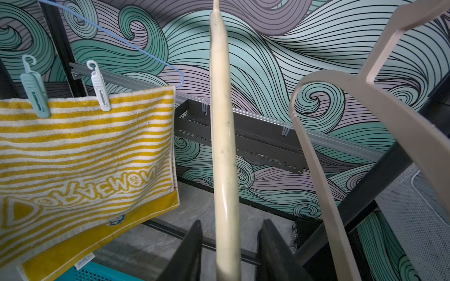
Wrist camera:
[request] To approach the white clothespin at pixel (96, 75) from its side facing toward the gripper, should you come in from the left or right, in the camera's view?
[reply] right
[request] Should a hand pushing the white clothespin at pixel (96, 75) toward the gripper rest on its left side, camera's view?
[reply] yes
